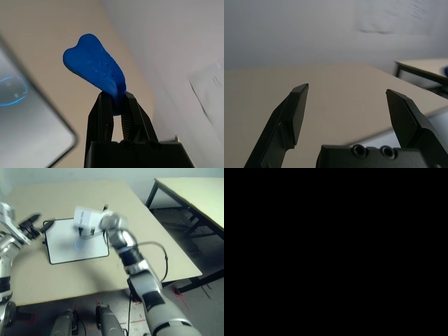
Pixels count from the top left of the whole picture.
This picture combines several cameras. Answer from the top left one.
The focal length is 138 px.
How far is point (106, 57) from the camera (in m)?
0.12
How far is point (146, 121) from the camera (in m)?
0.09
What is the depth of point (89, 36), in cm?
11.8
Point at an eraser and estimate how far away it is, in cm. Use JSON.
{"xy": [96, 68], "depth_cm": 11.6}
